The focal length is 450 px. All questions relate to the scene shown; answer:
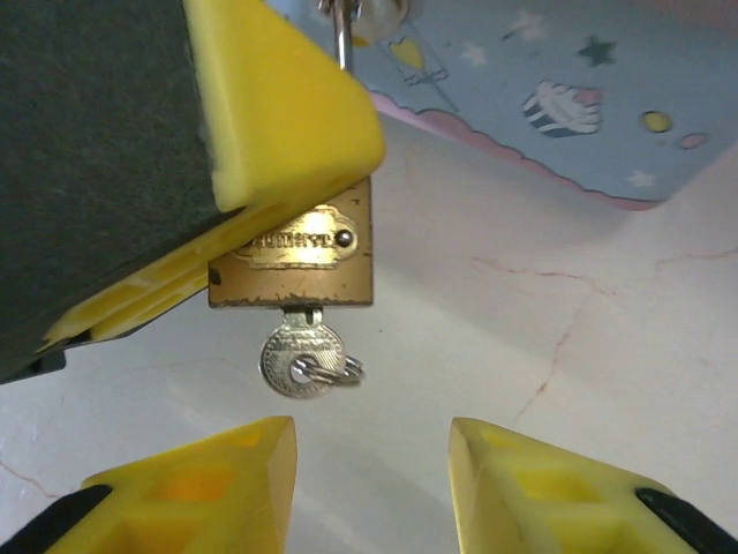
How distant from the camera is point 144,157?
0.052 metres

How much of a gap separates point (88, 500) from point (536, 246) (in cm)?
12.7

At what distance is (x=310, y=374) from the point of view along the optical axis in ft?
0.282

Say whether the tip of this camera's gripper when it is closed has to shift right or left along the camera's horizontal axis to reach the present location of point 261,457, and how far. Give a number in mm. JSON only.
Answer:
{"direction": "left", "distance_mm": 18}

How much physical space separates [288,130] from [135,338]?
129mm

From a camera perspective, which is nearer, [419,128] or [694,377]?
[694,377]

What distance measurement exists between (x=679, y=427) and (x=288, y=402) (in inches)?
4.55

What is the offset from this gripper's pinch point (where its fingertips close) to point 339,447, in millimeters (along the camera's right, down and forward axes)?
(-10, 20, 49)

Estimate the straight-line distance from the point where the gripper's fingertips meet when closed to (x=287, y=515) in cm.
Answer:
2.3

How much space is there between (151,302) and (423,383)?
0.087 metres

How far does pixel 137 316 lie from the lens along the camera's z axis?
85 mm

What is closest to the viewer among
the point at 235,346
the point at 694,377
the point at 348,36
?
the point at 348,36

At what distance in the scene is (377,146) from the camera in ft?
0.269

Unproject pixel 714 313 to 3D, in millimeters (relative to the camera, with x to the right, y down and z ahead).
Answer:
(100, 10, 129)

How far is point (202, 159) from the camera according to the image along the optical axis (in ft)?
0.177

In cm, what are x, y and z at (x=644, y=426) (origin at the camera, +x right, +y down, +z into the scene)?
(7.9, 4.3, 12.8)

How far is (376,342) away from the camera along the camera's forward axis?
0.145 meters

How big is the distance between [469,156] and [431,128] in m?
0.018

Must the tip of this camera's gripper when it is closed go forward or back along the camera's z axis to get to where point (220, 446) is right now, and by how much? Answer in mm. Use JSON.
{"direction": "back", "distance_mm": 17}

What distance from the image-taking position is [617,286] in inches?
5.32

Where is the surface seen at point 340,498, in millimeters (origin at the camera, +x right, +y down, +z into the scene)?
(-8, 69, 140)

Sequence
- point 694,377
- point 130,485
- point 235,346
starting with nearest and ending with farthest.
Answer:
1. point 130,485
2. point 694,377
3. point 235,346

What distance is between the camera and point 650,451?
0.417 ft

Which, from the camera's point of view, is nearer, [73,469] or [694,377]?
[694,377]

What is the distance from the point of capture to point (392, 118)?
15.6cm

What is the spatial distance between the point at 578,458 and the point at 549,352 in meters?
0.067
